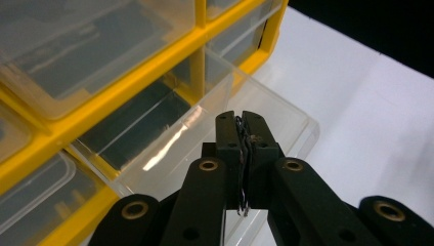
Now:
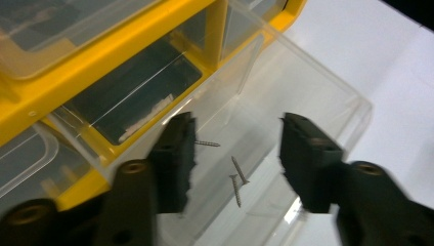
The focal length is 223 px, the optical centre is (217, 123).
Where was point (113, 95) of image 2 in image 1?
[115, 128]
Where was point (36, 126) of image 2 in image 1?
[60, 153]
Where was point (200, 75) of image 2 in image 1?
[188, 107]
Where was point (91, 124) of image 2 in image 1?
[98, 153]
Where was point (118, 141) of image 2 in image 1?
[120, 167]
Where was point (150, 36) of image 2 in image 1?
[144, 82]
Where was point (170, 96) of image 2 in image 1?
[167, 126]
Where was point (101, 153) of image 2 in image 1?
[108, 175]
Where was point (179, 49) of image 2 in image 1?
[171, 87]
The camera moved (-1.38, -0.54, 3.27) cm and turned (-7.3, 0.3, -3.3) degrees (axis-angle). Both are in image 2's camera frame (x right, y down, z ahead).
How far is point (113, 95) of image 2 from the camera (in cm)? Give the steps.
In image 1: (115, 128)
Lens distortion: small
Without the rotation = (115, 128) rotated by (7.3, -0.3, 3.3) degrees = (114, 94)
Parallax in x = 114 - 113 = 1 px, too small to triangulate
Depth: about 18.9 cm
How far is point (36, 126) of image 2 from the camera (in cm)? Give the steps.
In image 1: (60, 153)
Lens distortion: small
Without the rotation = (60, 153) rotated by (7.3, -0.3, 3.3) degrees = (59, 115)
Parallax in x = 59 - 36 = 23 px
Pixels from centre = 59 - 217 = -158 px
Depth = (focal length * move right - pixels from centre * move ahead) / parallax = (223 * (-1.38) - (-158) * 3.27) / 23 = (-307.74 - (-516.66)) / 23 = 208.92 / 23 = 9.1 cm
